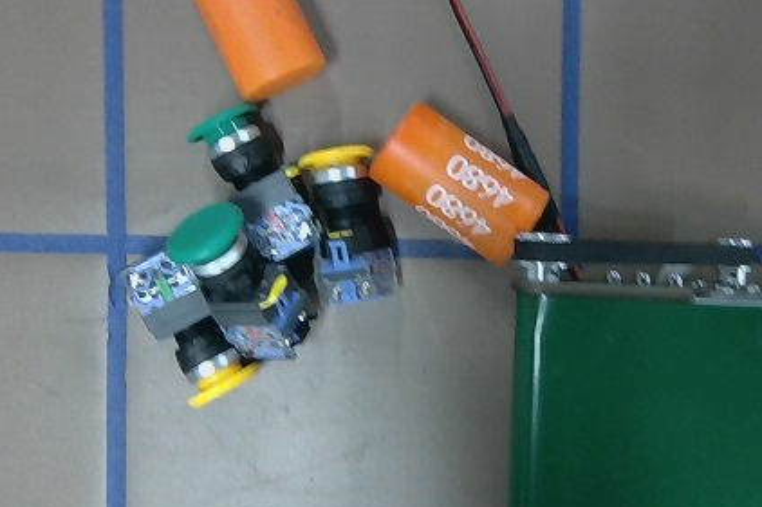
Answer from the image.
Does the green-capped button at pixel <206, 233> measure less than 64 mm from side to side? Yep.
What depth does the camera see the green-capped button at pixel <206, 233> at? 380 mm.
